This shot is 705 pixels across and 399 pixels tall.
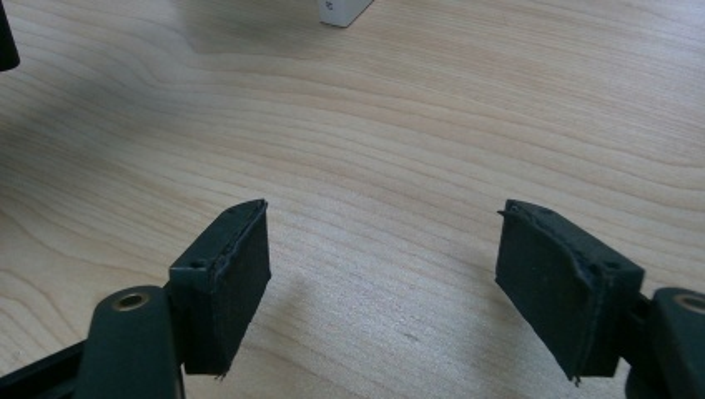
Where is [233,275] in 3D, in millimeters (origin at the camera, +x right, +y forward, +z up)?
(-24, 73, -15)

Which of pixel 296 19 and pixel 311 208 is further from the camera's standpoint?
pixel 296 19

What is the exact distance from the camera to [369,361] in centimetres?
10.2

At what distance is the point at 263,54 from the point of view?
0.179 metres

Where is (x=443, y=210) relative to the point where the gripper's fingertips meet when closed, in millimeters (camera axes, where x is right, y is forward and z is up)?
(23, 13, 3)

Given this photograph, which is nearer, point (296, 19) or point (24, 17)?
point (296, 19)

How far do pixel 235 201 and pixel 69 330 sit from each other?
65 millimetres

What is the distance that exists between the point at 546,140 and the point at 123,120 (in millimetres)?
179

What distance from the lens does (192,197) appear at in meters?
0.137

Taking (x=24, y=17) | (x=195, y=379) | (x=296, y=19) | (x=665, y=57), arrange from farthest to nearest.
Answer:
(x=24, y=17), (x=296, y=19), (x=665, y=57), (x=195, y=379)

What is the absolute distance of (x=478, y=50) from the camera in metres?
0.167

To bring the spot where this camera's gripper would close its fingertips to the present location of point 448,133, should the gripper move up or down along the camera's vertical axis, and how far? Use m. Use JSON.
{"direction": "up", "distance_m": 0.032}

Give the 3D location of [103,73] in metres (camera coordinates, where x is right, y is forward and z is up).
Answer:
(-0.125, 0.181, 0.063)

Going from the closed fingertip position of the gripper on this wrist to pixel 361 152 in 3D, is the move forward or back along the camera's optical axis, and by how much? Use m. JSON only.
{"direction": "forward", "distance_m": 0.030}

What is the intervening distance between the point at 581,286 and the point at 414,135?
91 millimetres

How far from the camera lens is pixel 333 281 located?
11.5 centimetres

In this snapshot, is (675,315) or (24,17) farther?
(24,17)

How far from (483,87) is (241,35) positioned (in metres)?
0.125

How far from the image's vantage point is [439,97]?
0.504 ft

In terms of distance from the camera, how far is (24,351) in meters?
0.111

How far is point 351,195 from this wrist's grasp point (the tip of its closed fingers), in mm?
23

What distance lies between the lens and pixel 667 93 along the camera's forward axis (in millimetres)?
145

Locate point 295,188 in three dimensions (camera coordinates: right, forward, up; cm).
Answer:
(-2.1, 13.5, 0.4)

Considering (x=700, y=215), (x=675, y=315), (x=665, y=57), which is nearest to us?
(x=675, y=315)

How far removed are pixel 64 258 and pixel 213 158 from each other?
62 mm

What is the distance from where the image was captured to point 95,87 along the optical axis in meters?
0.177

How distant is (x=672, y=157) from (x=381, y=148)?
105 millimetres
